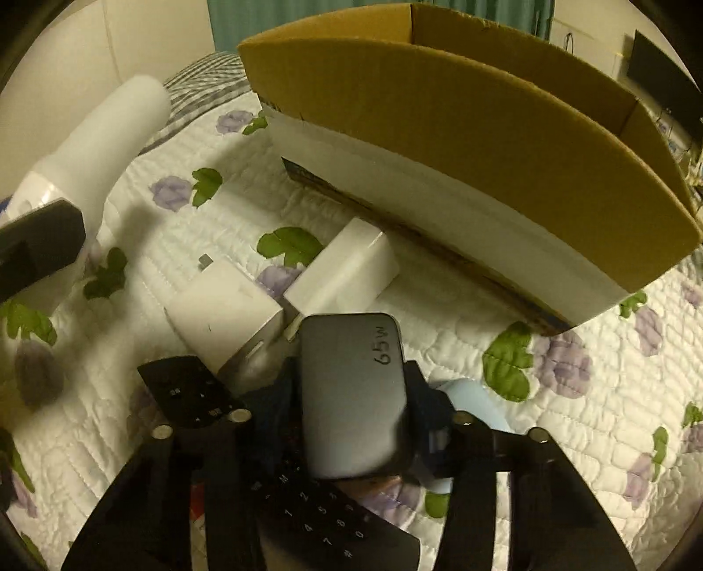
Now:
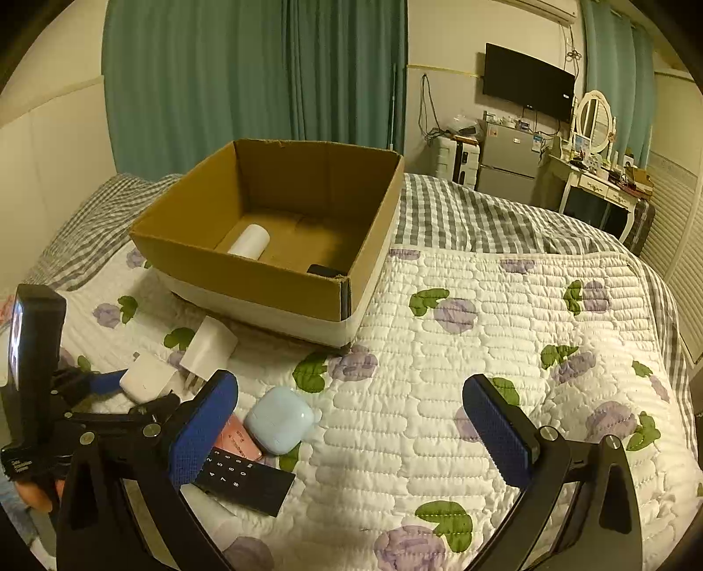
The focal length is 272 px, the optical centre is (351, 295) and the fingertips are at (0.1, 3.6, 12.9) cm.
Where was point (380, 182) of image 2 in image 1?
[615, 117]
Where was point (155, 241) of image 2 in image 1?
[297, 46]
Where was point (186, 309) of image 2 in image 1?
[303, 200]
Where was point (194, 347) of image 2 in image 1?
[323, 267]
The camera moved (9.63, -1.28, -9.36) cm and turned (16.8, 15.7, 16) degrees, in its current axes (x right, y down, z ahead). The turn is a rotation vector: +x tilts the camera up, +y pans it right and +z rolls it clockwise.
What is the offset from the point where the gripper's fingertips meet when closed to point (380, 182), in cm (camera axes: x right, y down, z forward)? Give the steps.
In image 1: (615, 117)
Lens distortion: too large to triangulate
Depth ≈ 28.7 cm
Right of the camera ≈ 3.2 cm
Down from the camera ≈ -12.7 cm
Offset = (right, down, depth) - fingertips = (3.2, -12.7, 28.7) - (0.1, 3.6, 12.9) = (3.1, -16.3, 15.8) cm
Would the fingertips close on that exact spot? no
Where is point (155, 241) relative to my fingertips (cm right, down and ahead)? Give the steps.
In image 1: (297, 46)
Lens distortion: too large to triangulate
Depth ≈ 18.3 cm
Right of the camera ≈ -16.6 cm
Down from the camera ≈ -4.5 cm
Offset = (right, down, depth) - fingertips = (-16.6, -4.5, 18.3) - (0.1, 3.6, 12.9) = (-16.7, -8.1, 5.4) cm
Would the fingertips close on that exact spot? no
